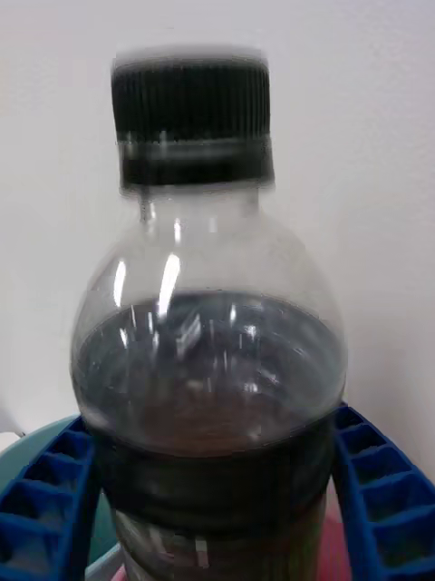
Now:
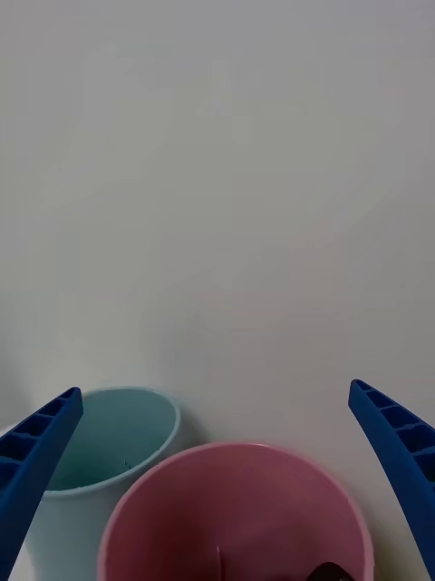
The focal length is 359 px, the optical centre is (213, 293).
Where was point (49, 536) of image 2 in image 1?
out of view
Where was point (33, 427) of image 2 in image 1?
on the gripper
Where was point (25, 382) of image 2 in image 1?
out of view
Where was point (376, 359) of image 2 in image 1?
out of view
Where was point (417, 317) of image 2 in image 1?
out of view
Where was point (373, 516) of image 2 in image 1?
out of view
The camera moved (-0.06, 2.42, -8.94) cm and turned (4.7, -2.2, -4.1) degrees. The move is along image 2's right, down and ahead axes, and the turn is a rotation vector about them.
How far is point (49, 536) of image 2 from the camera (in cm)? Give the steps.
In image 1: out of view, so can't triangulate
Depth ~ 28.5 cm
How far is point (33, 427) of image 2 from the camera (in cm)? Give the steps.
In image 1: it moves with the camera, so can't triangulate
Depth ~ 11.9 cm
